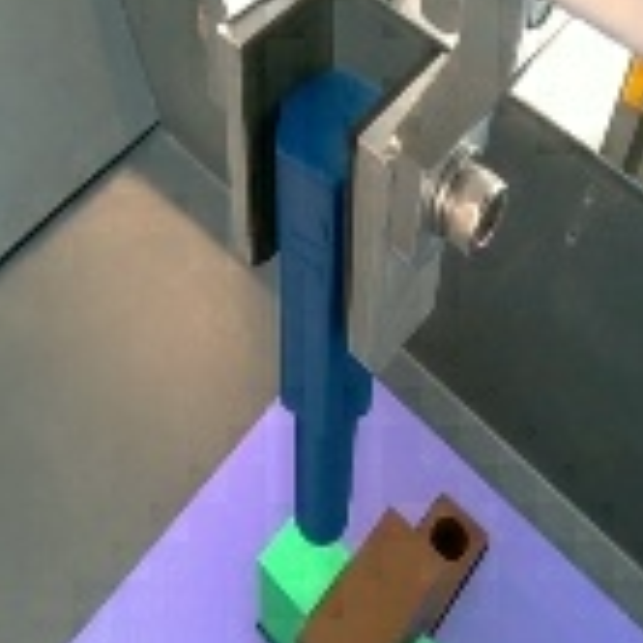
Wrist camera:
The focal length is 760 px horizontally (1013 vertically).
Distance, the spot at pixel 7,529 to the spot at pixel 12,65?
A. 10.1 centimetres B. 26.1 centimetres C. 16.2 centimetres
B
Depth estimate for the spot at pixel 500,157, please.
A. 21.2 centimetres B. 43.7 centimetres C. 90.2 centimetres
B
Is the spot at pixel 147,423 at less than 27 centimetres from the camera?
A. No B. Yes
A
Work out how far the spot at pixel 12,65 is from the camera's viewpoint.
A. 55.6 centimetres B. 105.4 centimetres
A
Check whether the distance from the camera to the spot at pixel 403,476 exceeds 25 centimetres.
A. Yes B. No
A
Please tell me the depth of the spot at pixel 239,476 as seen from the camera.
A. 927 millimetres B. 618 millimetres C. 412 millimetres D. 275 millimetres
C
